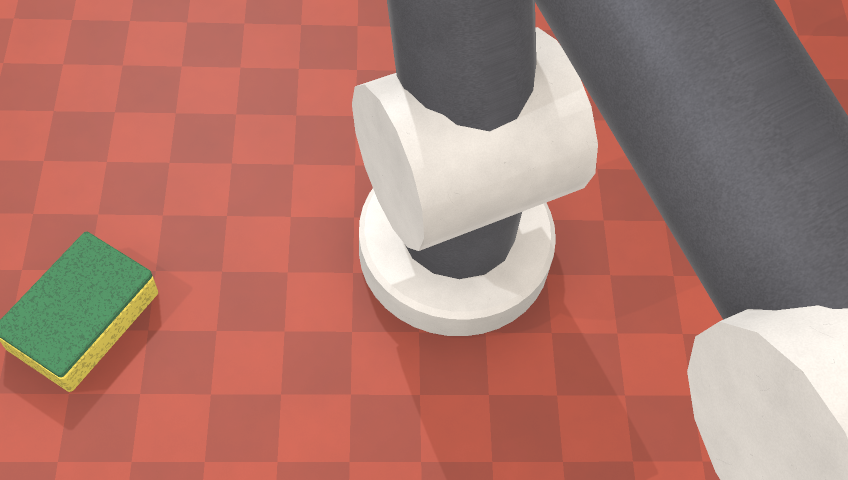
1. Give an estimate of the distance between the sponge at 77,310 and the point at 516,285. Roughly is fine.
0.30 metres.
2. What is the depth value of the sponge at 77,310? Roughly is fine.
0.71 metres.
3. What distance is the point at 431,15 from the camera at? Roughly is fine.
0.56 metres.
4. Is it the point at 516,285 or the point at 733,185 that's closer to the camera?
The point at 733,185.
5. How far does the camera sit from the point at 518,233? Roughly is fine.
0.76 metres.
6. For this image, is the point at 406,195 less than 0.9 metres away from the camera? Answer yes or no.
Yes.
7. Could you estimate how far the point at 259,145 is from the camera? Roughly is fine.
0.83 metres.
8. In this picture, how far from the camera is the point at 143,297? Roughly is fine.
0.74 metres.
